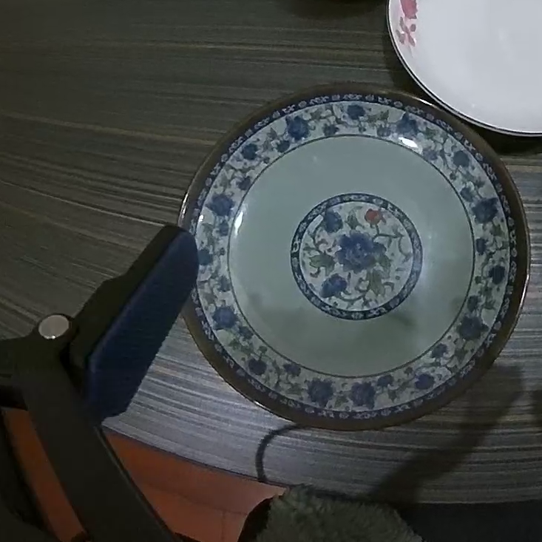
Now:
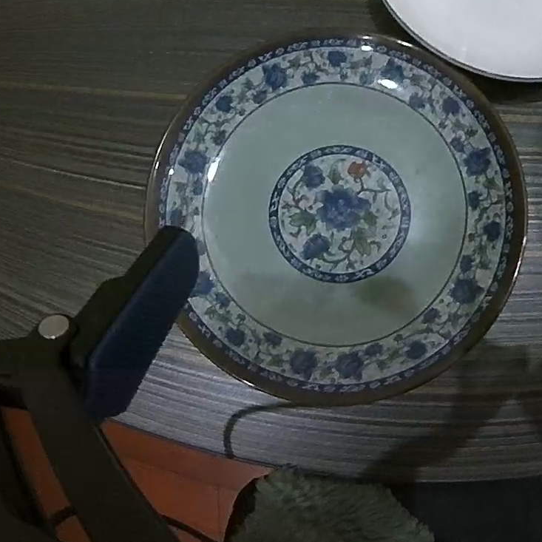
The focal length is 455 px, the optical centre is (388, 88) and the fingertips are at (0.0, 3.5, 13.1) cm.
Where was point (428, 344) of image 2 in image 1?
[436, 377]
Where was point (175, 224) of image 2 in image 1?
[203, 262]
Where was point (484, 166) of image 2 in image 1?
[491, 214]
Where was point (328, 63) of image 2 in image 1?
[347, 116]
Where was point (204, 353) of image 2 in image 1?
[227, 381]
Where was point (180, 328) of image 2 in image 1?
[205, 357]
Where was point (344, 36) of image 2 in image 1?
[362, 91]
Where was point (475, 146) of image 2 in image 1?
[483, 196]
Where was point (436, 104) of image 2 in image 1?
[448, 157]
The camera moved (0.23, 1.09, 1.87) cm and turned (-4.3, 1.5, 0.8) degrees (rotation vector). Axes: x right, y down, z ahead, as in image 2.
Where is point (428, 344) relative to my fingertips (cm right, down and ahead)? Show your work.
In image 1: (436, 377)
Lens distortion: too large to triangulate
Depth by eye ≈ 18.7 cm
Right of the camera ≈ 1.8 cm
Down from the camera ≈ 11.9 cm
From the fingertips = (right, down, depth) - fingertips = (1.8, 11.9, 18.7) - (0.0, 3.5, 13.1) = (1.8, 8.4, 5.6) cm
Between the fingers? no
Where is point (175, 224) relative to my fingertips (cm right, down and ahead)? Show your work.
In image 1: (203, 262)
Lens distortion: too large to triangulate
Depth by eye ≈ 21.2 cm
Right of the camera ≈ -11.2 cm
Down from the camera ≈ 7.1 cm
From the fingertips = (right, down, depth) - fingertips = (-11.2, 7.1, 21.2) - (0.0, 3.5, 13.1) = (-11.2, 3.6, 8.1) cm
Between the fingers? no
